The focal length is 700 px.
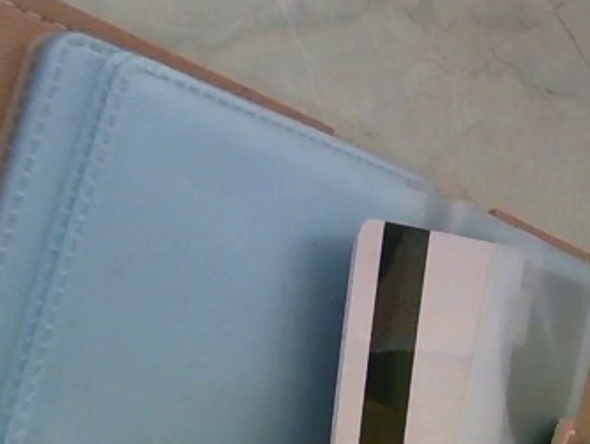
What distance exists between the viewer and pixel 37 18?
0.281 feet

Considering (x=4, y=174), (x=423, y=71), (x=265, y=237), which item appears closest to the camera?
(x=4, y=174)

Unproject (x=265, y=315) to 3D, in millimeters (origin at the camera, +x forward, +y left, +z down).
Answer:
(104, 4, 14)

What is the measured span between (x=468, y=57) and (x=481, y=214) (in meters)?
0.03

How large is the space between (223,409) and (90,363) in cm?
2.2

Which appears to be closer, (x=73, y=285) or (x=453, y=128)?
(x=73, y=285)

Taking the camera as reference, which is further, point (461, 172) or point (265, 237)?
point (461, 172)

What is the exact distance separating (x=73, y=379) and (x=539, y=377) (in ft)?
0.32

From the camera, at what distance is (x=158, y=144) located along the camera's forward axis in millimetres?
92

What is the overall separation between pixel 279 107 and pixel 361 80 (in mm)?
17

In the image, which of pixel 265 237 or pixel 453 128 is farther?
pixel 453 128

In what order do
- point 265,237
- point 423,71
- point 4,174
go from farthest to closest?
point 423,71 > point 265,237 > point 4,174

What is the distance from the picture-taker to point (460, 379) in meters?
0.12

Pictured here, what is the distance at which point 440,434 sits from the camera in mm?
119

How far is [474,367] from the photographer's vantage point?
4.91 inches

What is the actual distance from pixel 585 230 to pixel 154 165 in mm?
109

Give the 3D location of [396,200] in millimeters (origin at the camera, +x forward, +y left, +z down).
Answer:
(120, -18, -4)

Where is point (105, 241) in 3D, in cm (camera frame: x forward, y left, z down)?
(8.8, 2.4, 0.3)

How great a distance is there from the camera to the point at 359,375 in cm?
10.0

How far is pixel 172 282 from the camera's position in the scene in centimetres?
9.4

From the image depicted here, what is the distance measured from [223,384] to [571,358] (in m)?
0.09

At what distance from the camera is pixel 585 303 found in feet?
0.51

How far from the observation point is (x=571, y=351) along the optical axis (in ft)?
0.50
